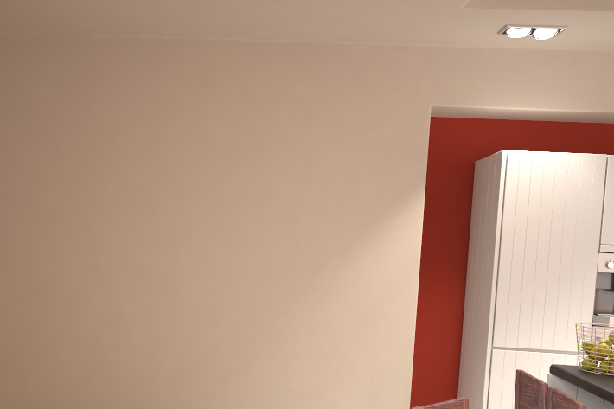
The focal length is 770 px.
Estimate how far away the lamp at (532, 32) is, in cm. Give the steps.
Edges: (501, 32), (558, 33)
True span ~ 35.9 cm
Span in the image = sqrt((558 - 501)**2 + (33 - 32)**2) = 57 px
Depth = focal length * true span / span in the image = 770 * 35.9 / 57 = 485.0 cm
